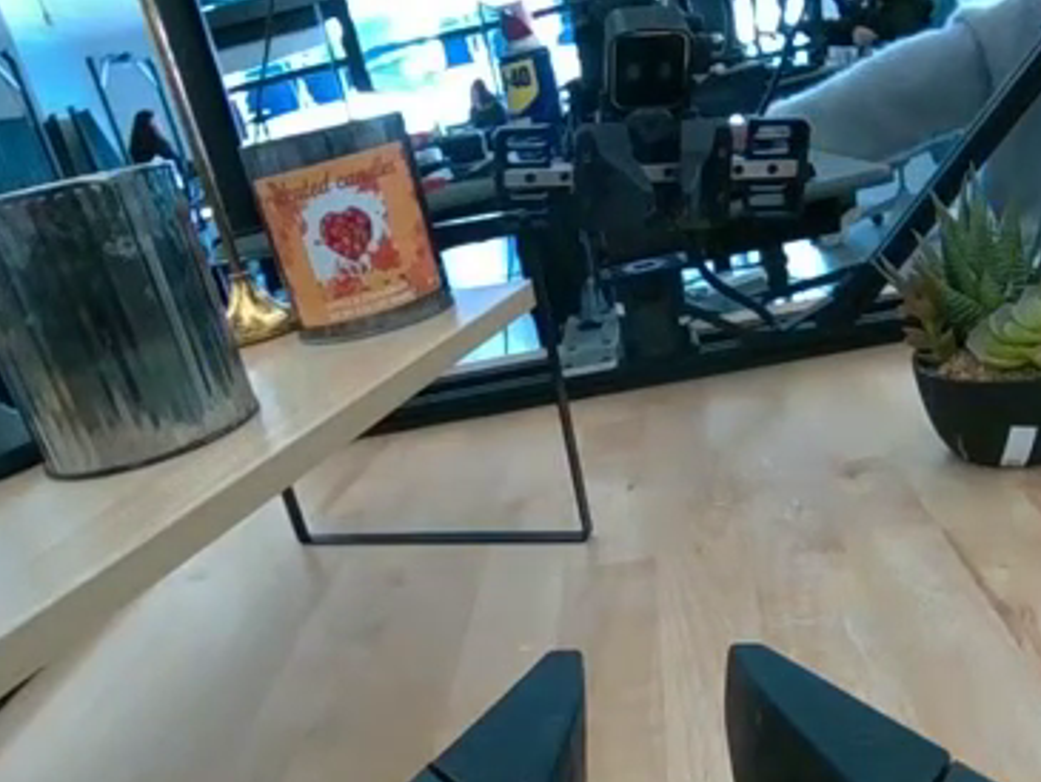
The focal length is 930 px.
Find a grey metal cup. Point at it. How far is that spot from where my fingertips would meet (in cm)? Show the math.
Where the fingertips would meet: at (647, 680), depth ≈ 11.0 cm
Grey metal cup: at (75, 252), depth ≈ 27.1 cm
Forward = object depth - fingertip depth = 27.1 - 11.0 = 16.1 cm
Right of the fingertips ≈ -15.4 cm
Down from the fingertips ≈ -9.8 cm
Distance = √(forward² + right² + down²) = √(16.1² + (-15.4)² + (-9.8)²) = 24.3 cm
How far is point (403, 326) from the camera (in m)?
0.414
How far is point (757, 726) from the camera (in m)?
0.092
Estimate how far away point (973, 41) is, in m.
0.685
